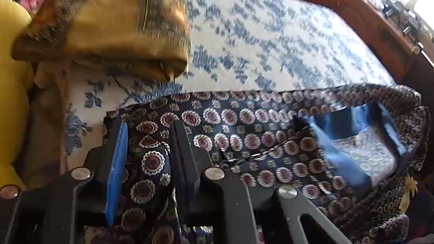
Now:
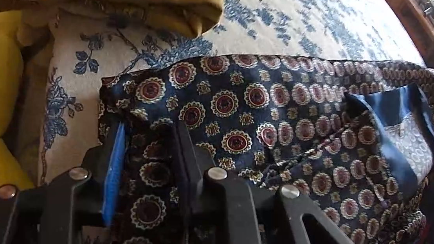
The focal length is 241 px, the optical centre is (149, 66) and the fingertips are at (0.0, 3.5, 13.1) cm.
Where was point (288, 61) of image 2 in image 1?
[236, 94]
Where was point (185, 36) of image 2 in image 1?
[162, 81]
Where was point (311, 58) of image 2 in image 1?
[259, 91]
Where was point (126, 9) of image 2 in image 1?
[120, 63]
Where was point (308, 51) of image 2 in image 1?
[263, 86]
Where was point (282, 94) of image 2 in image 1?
[231, 116]
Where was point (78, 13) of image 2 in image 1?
[84, 65]
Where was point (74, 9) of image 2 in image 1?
[83, 62]
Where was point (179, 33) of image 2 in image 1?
[158, 79]
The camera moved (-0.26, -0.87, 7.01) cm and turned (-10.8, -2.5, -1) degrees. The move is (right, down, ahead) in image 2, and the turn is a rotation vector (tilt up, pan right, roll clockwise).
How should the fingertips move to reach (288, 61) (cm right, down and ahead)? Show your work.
In image 1: (236, 94)
Lens distortion: too large to triangulate
Depth by eye ≈ 15.1 cm
Right of the camera ≈ 9.9 cm
Down from the camera ≈ -0.4 cm
Offset = (right, down, depth) - fingertips = (9.9, -0.4, 15.1) - (0.0, 3.5, 13.1) = (9.9, -3.9, 2.0) cm
Between the fingers? no
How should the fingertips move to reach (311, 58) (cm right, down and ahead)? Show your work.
In image 1: (259, 91)
Lens distortion: too large to triangulate
Depth by eye ≈ 16.1 cm
Right of the camera ≈ 12.9 cm
Down from the camera ≈ -0.7 cm
Offset = (right, down, depth) - fingertips = (12.9, -0.7, 16.1) - (0.0, 3.5, 13.1) = (12.9, -4.2, 3.0) cm
Between the fingers? no
